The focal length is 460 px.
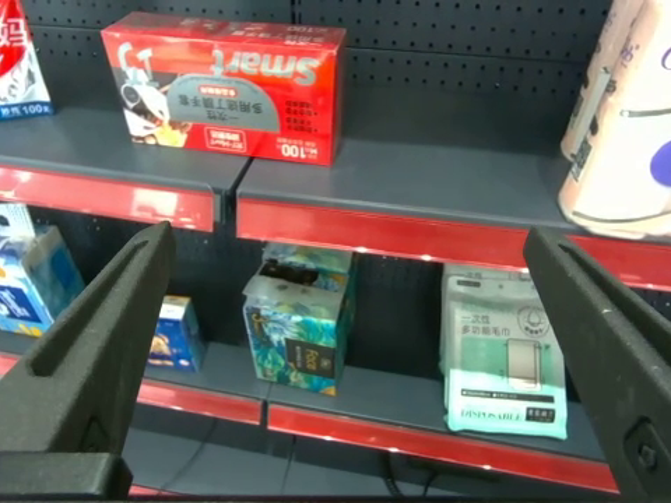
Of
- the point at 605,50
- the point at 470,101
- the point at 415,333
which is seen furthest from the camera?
the point at 415,333

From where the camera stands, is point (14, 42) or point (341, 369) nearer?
point (14, 42)

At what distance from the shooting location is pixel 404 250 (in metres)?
0.44

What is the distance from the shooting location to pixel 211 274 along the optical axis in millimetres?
848

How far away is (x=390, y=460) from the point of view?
0.94m

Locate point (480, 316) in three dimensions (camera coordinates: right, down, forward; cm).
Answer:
(21.9, 10.0, 70.8)

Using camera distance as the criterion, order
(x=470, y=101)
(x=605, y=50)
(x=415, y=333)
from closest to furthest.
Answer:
1. (x=605, y=50)
2. (x=470, y=101)
3. (x=415, y=333)

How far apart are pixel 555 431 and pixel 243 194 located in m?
0.57

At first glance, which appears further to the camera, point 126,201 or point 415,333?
point 415,333

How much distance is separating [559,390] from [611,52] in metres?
0.48

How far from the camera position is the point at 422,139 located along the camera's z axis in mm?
545

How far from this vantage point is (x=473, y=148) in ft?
1.74

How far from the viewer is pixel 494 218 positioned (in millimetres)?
430

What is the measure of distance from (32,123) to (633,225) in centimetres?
64.1

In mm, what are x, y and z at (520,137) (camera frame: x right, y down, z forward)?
(217, -133, 551)

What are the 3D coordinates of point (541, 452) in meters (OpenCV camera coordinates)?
(0.298, 0.292, 0.674)

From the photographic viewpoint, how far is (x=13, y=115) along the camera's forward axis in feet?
1.76

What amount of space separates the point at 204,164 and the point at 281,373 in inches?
14.01

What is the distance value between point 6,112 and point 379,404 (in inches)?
24.98

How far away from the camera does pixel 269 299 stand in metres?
0.61

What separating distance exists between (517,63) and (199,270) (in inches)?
24.18

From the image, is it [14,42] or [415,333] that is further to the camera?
[415,333]

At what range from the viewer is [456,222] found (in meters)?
0.43
